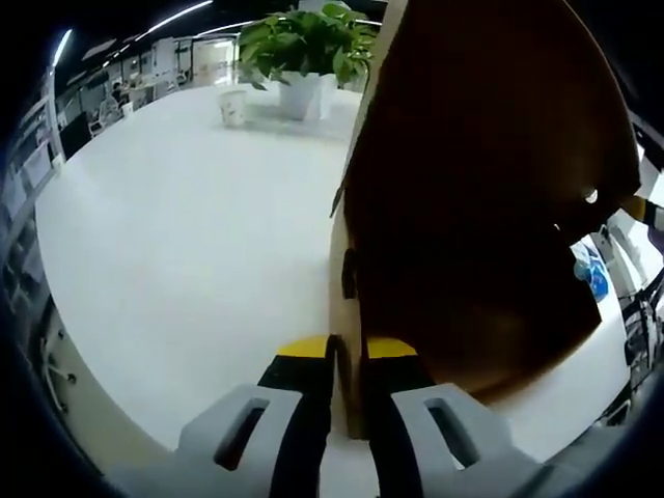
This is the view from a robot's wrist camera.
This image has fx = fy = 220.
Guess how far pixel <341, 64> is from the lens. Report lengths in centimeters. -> 30.7
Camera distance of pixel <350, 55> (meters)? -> 0.387
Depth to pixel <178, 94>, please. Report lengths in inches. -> 32.7
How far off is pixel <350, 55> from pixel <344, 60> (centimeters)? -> 13.6
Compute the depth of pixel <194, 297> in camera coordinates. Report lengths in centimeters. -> 16.2
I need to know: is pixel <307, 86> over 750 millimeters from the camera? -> No
